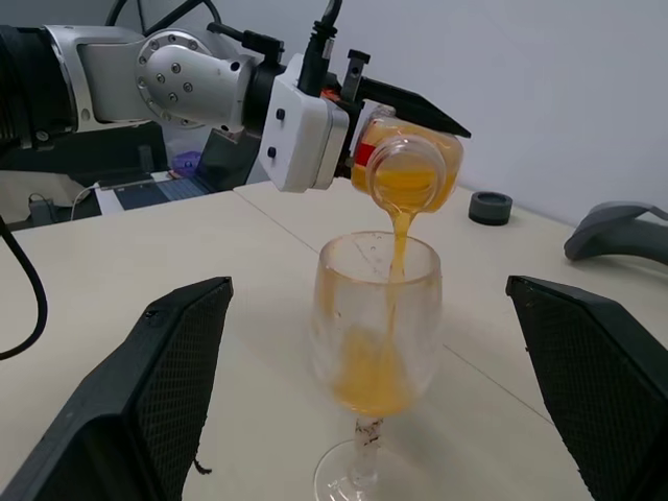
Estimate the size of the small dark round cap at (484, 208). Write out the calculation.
True span: about 6.2 cm
Endpoints: (469, 208), (510, 208)
Apparent span = 510 - 469 = 41 px
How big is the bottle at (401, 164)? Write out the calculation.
True span: about 5.5 cm
Endpoints: (358, 145), (453, 188)
Apparent span = sqrt((453 - 358)^2 + (188 - 145)^2) = 104 px
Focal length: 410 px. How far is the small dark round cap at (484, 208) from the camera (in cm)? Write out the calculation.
Depth = focal length * true span / apparent span = 410 * 6.2 / 41 = 62.0 cm
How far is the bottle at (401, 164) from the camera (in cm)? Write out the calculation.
Depth = focal length * true span / apparent span = 410 * 5.5 / 104 = 21.7 cm
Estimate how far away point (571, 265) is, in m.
0.54
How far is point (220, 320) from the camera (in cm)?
9.4
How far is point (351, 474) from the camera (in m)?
0.28
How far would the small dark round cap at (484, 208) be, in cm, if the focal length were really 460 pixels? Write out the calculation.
Depth = focal length * true span / apparent span = 460 * 6.2 / 41 = 69.6 cm
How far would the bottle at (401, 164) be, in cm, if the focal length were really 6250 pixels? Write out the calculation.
Depth = focal length * true span / apparent span = 6250 * 5.5 / 104 = 330.5 cm
